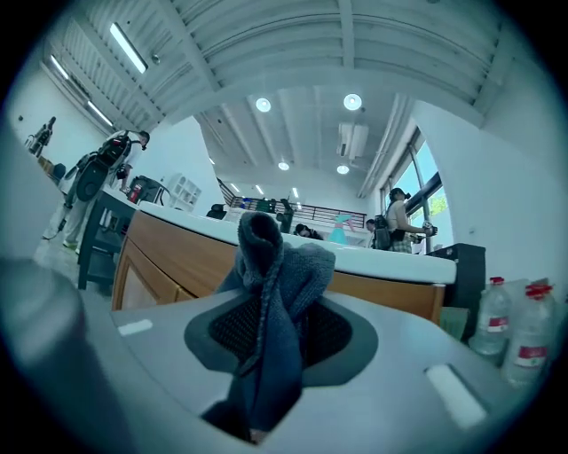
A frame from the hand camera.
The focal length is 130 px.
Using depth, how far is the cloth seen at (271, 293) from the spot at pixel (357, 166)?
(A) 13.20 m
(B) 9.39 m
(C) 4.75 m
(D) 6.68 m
D

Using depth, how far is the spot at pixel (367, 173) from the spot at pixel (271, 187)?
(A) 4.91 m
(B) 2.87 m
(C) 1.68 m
A

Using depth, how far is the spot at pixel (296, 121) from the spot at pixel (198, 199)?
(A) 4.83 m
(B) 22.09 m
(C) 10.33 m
A

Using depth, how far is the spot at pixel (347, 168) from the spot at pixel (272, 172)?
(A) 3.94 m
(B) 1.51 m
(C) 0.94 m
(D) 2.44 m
A

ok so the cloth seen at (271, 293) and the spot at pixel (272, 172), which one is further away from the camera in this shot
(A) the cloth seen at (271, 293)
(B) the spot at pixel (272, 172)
B

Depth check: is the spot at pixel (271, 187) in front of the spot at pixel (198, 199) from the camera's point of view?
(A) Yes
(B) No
B

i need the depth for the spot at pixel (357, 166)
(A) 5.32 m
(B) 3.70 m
A

